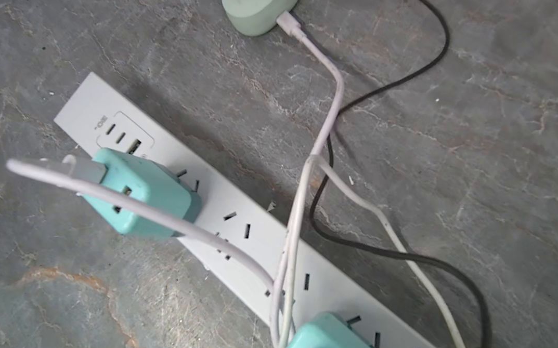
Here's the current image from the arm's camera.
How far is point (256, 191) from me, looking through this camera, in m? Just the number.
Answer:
0.234
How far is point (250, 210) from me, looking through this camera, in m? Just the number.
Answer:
0.217
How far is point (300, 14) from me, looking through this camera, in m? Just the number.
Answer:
0.270
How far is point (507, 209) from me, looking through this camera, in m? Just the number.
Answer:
0.202
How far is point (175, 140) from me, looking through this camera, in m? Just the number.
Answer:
0.244
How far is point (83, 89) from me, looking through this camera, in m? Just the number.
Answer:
0.271
